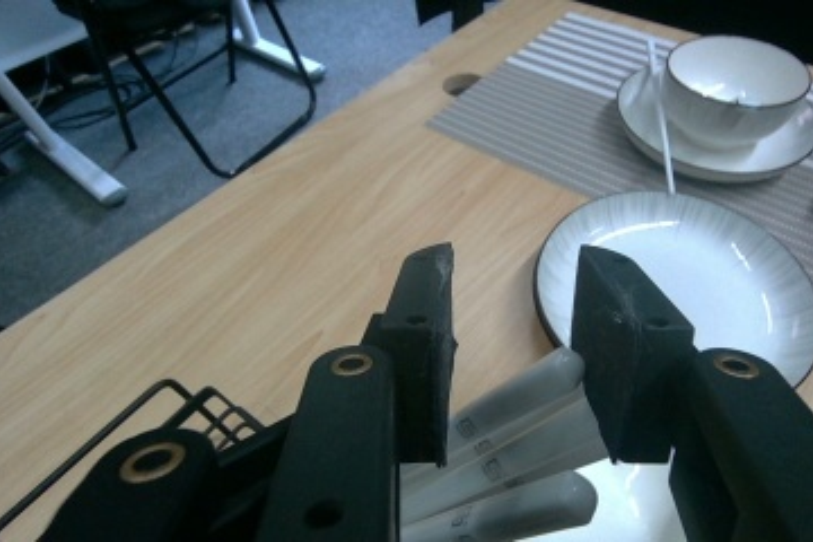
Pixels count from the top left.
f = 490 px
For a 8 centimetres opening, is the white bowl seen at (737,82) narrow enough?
no
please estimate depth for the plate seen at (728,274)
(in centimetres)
35.4 centimetres
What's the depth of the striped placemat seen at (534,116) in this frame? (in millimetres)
506 millimetres
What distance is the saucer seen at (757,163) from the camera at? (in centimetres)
43.3 centimetres
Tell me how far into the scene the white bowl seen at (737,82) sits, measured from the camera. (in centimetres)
45.3 centimetres
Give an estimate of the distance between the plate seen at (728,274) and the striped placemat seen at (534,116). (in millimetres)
253 millimetres
